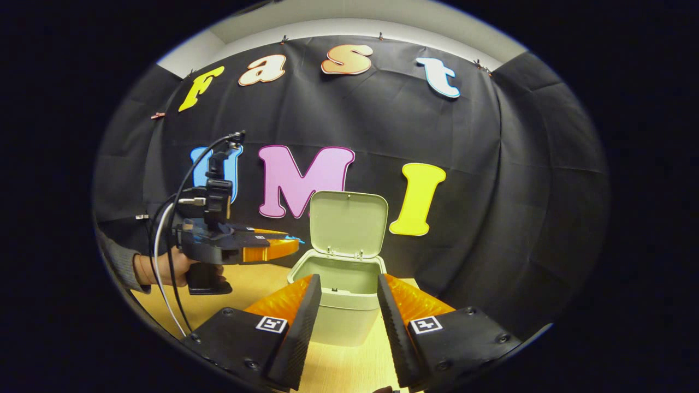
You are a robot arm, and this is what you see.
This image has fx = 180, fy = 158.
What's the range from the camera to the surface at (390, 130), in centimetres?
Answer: 53 centimetres.
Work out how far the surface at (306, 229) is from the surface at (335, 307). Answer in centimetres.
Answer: 41 centimetres.
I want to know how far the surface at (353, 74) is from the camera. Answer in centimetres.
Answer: 48 centimetres.
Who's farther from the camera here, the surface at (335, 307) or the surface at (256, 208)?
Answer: The surface at (256, 208).
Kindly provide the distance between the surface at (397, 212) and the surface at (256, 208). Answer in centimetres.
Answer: 53 centimetres.
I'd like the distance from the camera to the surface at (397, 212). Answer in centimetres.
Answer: 59 centimetres.
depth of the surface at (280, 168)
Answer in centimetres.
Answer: 57 centimetres.
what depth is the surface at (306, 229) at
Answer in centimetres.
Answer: 63 centimetres.
